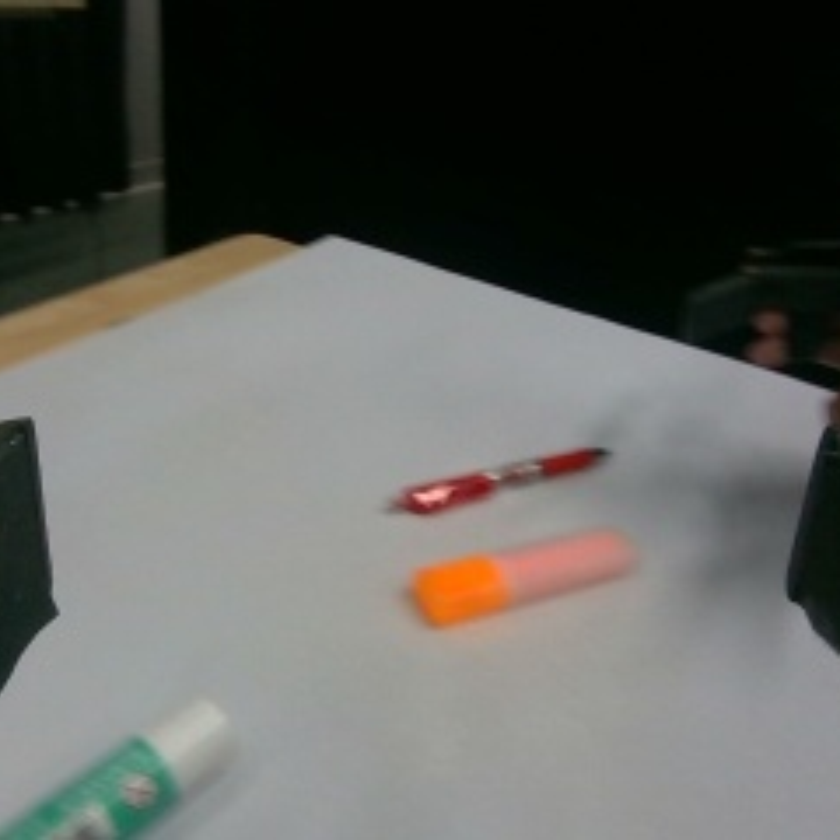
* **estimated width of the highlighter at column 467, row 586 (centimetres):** 2.5
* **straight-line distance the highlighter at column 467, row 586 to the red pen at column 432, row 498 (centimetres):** 7.0
